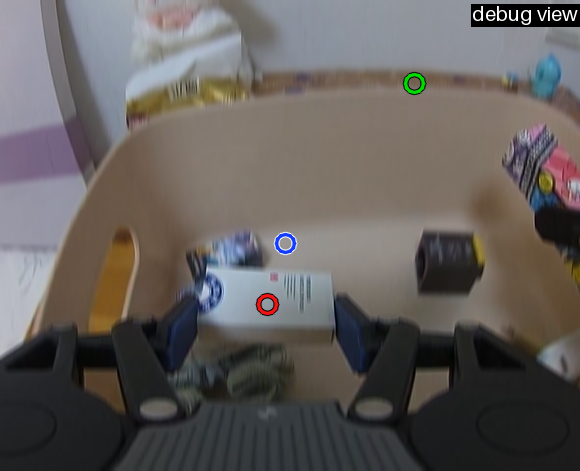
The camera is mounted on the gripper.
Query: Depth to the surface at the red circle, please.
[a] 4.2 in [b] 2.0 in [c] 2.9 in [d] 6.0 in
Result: d
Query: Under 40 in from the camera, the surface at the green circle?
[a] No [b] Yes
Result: b
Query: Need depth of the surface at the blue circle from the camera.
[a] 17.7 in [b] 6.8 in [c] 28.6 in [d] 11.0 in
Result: d
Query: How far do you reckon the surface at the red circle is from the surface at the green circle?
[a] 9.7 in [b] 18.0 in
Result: b
